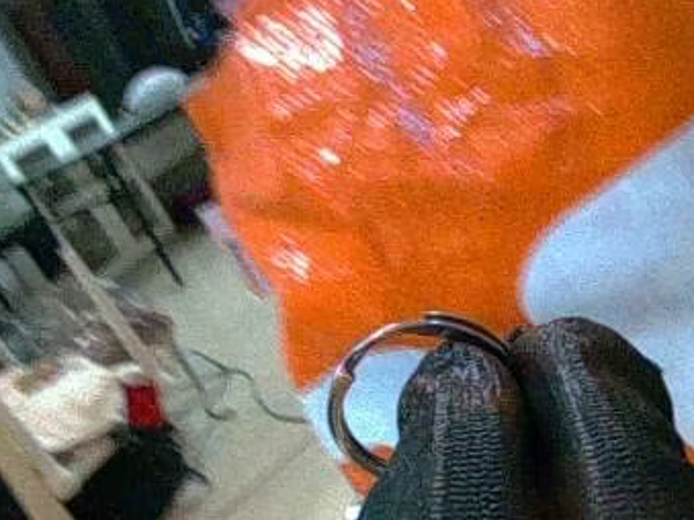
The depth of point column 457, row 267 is 22.5 cm.
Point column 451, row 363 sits 8.4 cm from the camera.
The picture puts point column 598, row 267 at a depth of 19.9 cm.
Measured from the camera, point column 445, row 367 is 8.4 cm away.
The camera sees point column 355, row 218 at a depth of 24.3 cm.
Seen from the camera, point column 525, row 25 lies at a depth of 18.4 cm.
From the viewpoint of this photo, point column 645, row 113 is 17.6 cm away.
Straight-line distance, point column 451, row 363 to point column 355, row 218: 16.1 cm.
